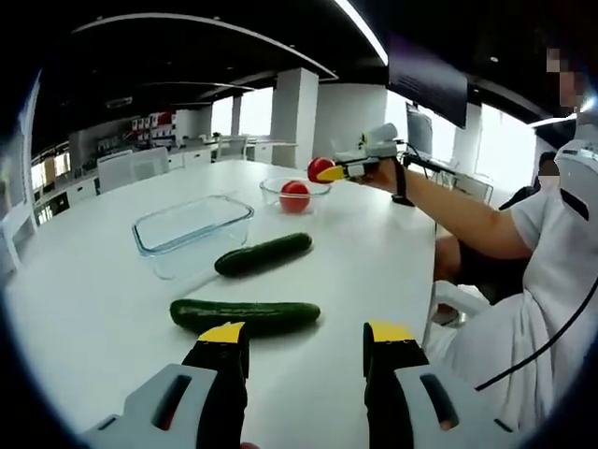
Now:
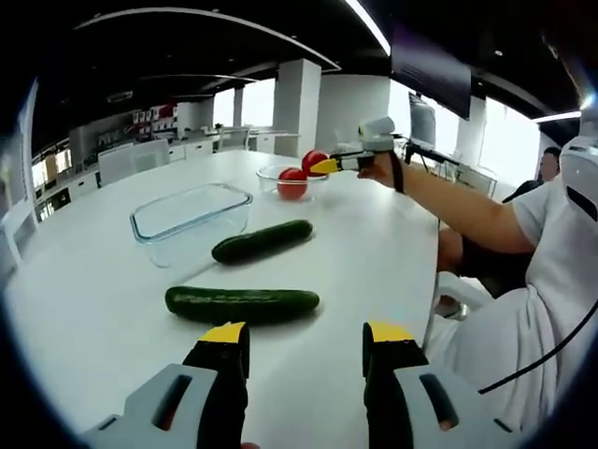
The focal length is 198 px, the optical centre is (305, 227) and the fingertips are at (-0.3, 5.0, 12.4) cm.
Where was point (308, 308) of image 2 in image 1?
[310, 319]
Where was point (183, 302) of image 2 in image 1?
[188, 314]
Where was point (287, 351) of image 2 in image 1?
[289, 362]
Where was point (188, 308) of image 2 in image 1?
[193, 320]
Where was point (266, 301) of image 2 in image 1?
[270, 314]
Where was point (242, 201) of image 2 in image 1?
[244, 215]
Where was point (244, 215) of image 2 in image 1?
[245, 229]
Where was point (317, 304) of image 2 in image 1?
[318, 315]
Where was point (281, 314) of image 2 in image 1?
[284, 326]
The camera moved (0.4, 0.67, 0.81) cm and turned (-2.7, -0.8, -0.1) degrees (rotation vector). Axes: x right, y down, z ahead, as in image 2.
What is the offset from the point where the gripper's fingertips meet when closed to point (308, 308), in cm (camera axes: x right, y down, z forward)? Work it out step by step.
Same point in image 1: (310, 319)
Lens distortion: small
With the camera's turn undone = (310, 319) rotated by (2.7, 0.8, 0.1) degrees = (312, 308)
Parallax in x = 312 - 308 = 4 px, too small to triangulate
Estimated depth ~ 18.2 cm
Right of the camera ~ 0.3 cm
Down from the camera ~ 7.9 cm
From the fingertips = (right, down, depth) - fingertips = (0.3, 7.9, 18.2) - (-0.3, 5.0, 12.4) = (0.6, 2.9, 5.8) cm
Between the fingers? no
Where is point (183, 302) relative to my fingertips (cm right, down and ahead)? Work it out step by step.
Same point in image 1: (188, 314)
Lens distortion: significant, but it mostly cancels in the depth
With the camera's turn undone = (188, 314) rotated by (2.7, 0.8, 0.1) degrees = (194, 302)
Parallax in x = 194 - 183 = 11 px
Pixels from centre = 194 - 305 = -111 px
Depth = (focal length * move right - pixels from centre * move ahead) / parallax = (198 * 0.4 - (-111) * 0.81) / 11 = (79.2 - (-89.91)) / 11 = 169.11 / 11 = 15.4 cm
Right of the camera ~ -11.7 cm
Down from the camera ~ 7.3 cm
From the fingertips = (right, down, depth) - fingertips = (-11.7, 7.3, 15.4) - (-0.3, 5.0, 12.4) = (-11.4, 2.3, 3.0) cm
Between the fingers? no
